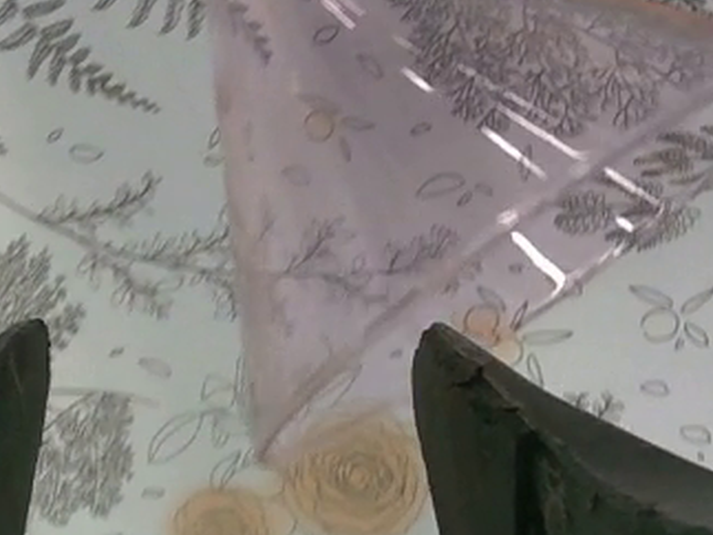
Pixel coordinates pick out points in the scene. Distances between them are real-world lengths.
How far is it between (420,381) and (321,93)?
0.085 m

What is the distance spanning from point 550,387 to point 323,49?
0.099 m

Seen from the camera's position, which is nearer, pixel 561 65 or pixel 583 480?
pixel 583 480

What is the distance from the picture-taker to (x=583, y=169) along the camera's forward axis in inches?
8.18

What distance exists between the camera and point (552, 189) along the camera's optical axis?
8.24 inches

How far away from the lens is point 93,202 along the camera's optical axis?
21.7 cm

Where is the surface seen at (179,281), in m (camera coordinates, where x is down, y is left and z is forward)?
(0.004, 0.046, 0.221)

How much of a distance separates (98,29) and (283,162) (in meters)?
0.056

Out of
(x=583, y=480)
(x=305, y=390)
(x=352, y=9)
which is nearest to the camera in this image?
(x=583, y=480)

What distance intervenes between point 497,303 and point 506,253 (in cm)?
1.3

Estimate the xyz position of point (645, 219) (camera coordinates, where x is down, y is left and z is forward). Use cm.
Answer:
(-1.1, -6.6, 21.0)

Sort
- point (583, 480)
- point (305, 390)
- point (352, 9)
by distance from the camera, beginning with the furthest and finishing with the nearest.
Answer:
1. point (305, 390)
2. point (352, 9)
3. point (583, 480)

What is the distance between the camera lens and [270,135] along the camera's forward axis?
210mm

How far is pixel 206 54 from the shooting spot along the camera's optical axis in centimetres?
20.6

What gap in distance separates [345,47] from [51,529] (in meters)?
0.158

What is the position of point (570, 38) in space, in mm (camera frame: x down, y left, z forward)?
(-52, -48, 201)

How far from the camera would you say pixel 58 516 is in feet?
0.789

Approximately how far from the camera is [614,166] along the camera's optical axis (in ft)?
0.680

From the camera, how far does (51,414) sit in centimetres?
23.3

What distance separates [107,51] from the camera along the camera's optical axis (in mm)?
207

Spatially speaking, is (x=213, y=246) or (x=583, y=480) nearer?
(x=583, y=480)

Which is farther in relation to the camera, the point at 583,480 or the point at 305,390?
the point at 305,390
